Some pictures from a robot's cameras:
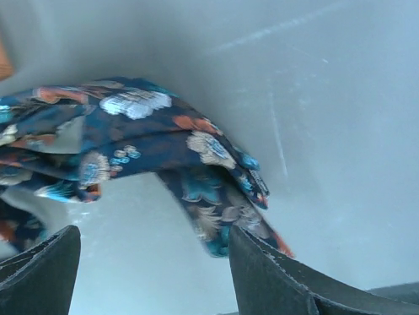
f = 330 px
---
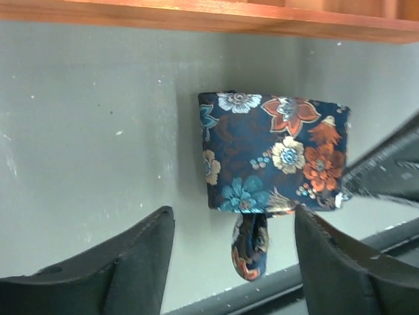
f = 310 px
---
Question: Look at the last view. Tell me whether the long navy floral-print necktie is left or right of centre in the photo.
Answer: Right.

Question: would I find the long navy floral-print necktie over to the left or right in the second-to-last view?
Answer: Left.

